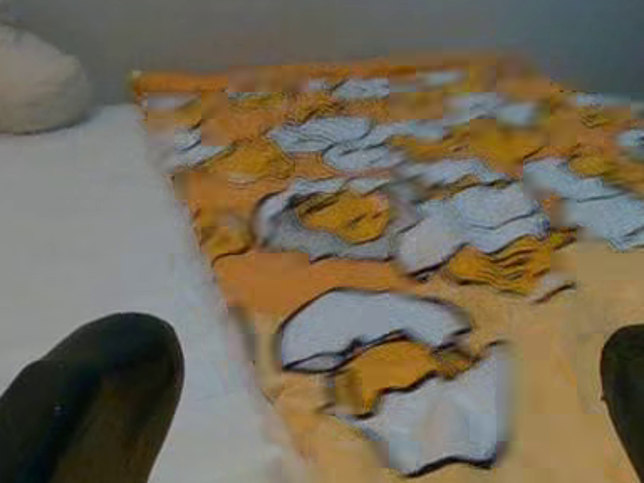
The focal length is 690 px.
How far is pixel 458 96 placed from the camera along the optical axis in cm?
115.4

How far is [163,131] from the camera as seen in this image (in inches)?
39.29

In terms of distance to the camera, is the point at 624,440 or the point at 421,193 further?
the point at 421,193

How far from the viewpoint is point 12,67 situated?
100.6 cm

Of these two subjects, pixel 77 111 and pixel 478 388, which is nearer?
pixel 478 388

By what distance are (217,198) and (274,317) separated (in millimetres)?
260

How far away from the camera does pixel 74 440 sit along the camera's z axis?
68 millimetres

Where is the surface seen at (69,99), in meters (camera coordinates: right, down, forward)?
(-0.378, -0.211, 1.048)

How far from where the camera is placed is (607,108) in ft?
3.452

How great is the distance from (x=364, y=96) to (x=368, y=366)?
0.785 meters

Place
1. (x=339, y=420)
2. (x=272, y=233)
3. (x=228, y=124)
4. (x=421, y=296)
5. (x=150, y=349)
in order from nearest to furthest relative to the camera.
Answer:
(x=150, y=349), (x=339, y=420), (x=421, y=296), (x=272, y=233), (x=228, y=124)

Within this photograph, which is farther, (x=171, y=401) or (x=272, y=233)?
(x=272, y=233)

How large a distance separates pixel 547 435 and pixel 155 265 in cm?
39.6

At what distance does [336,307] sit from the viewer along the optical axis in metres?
0.534

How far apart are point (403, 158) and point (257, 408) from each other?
0.500m

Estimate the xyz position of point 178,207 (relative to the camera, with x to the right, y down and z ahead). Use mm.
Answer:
(-156, -36, 756)

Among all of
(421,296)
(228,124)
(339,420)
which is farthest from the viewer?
(228,124)

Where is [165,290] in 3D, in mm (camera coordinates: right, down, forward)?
(-134, 43, 590)

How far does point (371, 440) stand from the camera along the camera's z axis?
14.35 inches

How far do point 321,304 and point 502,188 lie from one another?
0.324 metres

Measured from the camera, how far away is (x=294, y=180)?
803 mm

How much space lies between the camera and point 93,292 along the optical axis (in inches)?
23.33

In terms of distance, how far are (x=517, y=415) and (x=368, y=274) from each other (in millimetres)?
228
